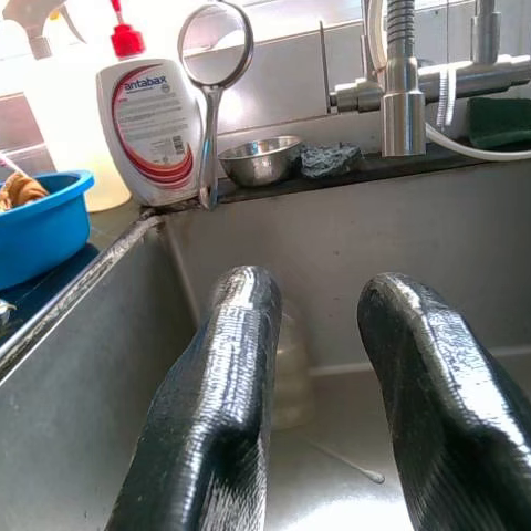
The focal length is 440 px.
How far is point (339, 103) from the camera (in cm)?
40.7
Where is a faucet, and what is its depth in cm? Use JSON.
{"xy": [491, 72], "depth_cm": 38.5}
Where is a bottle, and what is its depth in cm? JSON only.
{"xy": [149, 111], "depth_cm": 40.4}
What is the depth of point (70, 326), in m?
0.28
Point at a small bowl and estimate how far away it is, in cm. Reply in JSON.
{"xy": [260, 163], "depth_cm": 42.0}
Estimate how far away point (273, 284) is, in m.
0.09
